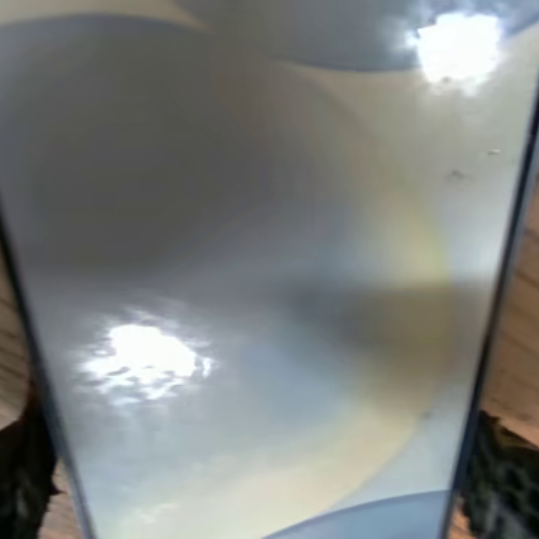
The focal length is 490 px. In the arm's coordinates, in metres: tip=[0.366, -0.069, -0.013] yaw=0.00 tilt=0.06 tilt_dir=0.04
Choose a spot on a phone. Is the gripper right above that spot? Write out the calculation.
Phone: at (258, 157)
Going straight down, the gripper lands at: (256, 442)
Gap right in the image ≈ 0.000 m
Gap up in the image ≈ 0.056 m
Image right, in the arm's axes = (cos(yaw), sin(yaw)) = (cos(0.00), sin(0.00)) = (1.000, 0.000)
Image up, in the arm's axes = (-sin(yaw), cos(yaw)) = (0.000, 1.000)
Move = gap right × image right + gap up × image up = 0.000 × (1.000, 0.000) + 0.056 × (0.000, 1.000) = (0.000, 0.056) m
New position = tip + move = (0.366, -0.069) + (0.000, 0.056) = (0.366, -0.013) m
Distance to move = √(0.000² + 0.056²) = 0.056 m
Lined up (within 0.02 m)? 0.056 ≥ 0.02, so no
